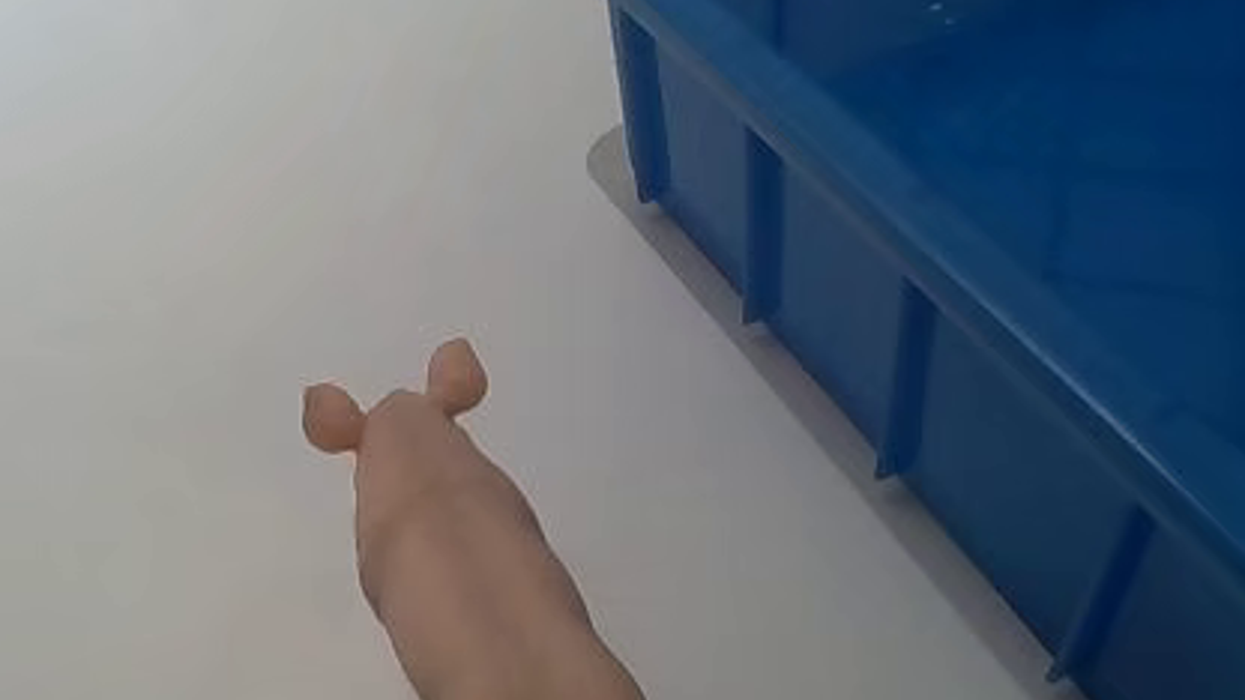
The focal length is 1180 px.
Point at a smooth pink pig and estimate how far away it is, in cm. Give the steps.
Location: (477, 620)
Opposite edges: (413, 685), (588, 614)
Span in pixels = sqrt((588 - 413)^2 + (685 - 614)^2) = 189 px
Real span: about 2.3 cm
Depth = focal length * real span / span in pixels = 1180 * 2.3 / 189 = 14.4 cm
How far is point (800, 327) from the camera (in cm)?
22.9
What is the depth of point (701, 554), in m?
0.215
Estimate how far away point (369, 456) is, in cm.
16.4
